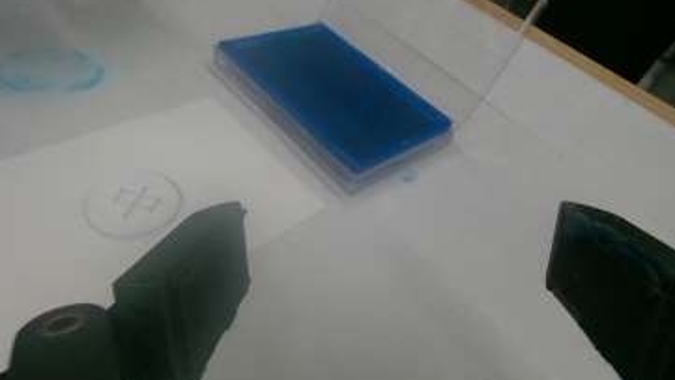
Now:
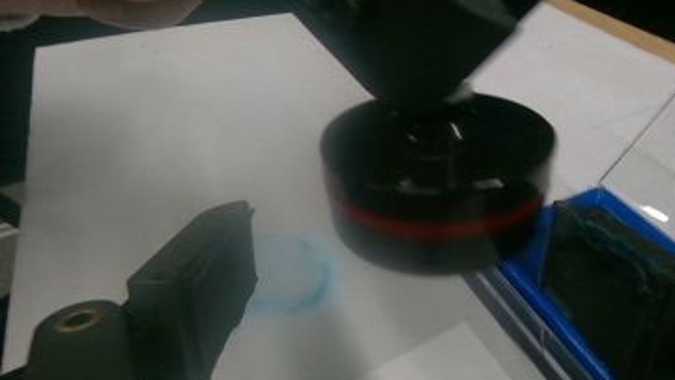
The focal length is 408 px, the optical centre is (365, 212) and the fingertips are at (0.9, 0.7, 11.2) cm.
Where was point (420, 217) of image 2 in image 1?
out of view
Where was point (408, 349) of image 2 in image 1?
[163, 110]
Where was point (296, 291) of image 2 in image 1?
[71, 80]
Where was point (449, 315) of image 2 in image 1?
[193, 90]
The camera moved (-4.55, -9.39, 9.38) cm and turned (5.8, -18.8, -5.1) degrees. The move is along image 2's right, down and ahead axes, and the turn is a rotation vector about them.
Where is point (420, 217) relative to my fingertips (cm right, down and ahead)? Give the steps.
Same point in image 1: out of view, so can't triangulate
Estimated depth ≈ 7.6 cm
Right of the camera = (x − centre x) × depth / focal length = (420 − 365) × 7.6 / 408 = 1.0 cm
Down from the camera = (y − centre y) × depth / focal length = (217 − 212) × 7.6 / 408 = 0.1 cm
From the fingertips = (right, down, depth) − fingertips = (1.0, 0.1, 7.6) − (0.9, 0.7, 11.2) = (0.1, -0.6, -3.6) cm
Is that point where the fingertips would close? maybe
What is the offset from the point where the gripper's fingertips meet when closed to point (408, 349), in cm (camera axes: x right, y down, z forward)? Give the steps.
Same point in image 1: (163, 110)
Lens distortion: small
Without the rotation = (163, 110) rotated by (-5.8, 18.8, 5.1) degrees = (320, 151)
Disparity in y = 151 − 349 = -198 px
Pixels from centre = 151 − 212 = -61 px
Depth = (focal length × move down − pixels from centre × move ahead) / disparity = (408 × (-9.39) − (-61) × 9.38) / (-198) = (-3831.12 − (-572.18)) / (-198) = -3258.94 / (-198) = 16.5 cm
Right of the camera = (x − centre x) × depth / focal length = (408 − 365) × 16.5 / 408 = 1.7 cm
Down from the camera = (y − centre y) × depth / focal length = (349 − 212) × 16.5 / 408 = 5.5 cm
From the fingertips = (right, down, depth) − fingertips = (1.7, 5.5, 16.5) − (0.9, 0.7, 11.2) = (0.8, 4.8, 5.3) cm
Is that point where the fingertips would close? no
